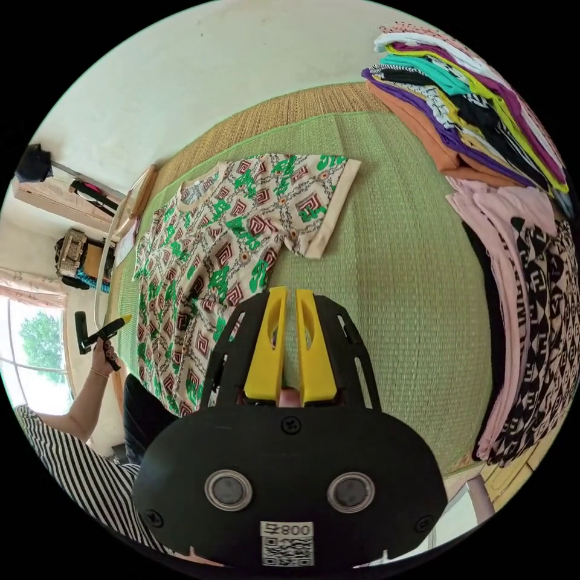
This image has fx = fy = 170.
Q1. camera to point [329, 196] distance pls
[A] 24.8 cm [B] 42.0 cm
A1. [A] 24.8 cm

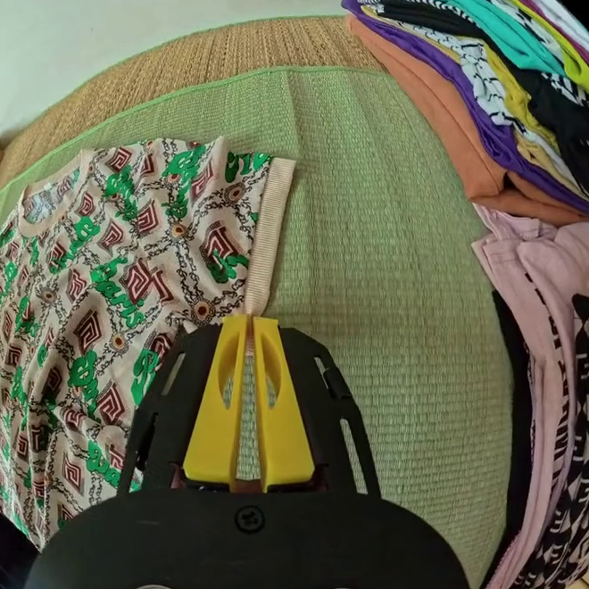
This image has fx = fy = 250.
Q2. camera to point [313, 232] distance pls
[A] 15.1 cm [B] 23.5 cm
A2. [B] 23.5 cm

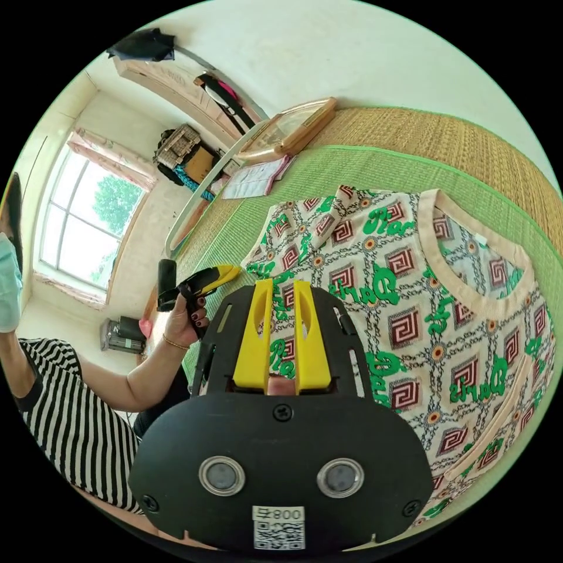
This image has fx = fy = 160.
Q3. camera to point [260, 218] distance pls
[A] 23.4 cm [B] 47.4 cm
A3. [B] 47.4 cm

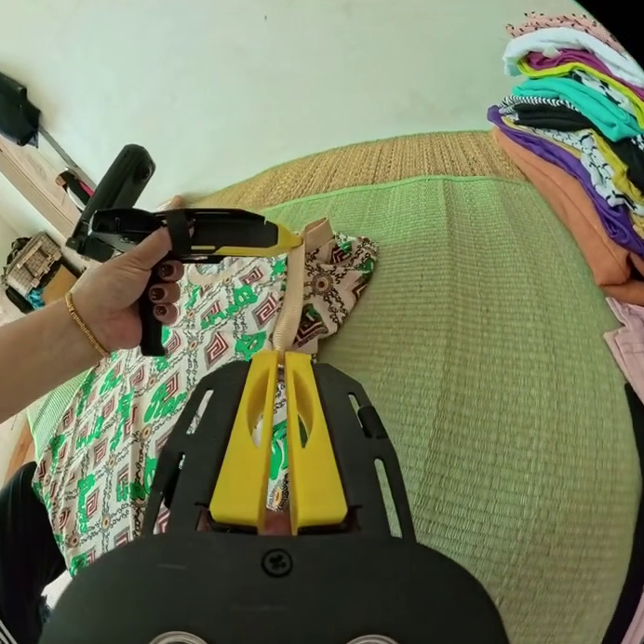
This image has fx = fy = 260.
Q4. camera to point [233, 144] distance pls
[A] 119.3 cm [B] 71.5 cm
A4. [B] 71.5 cm

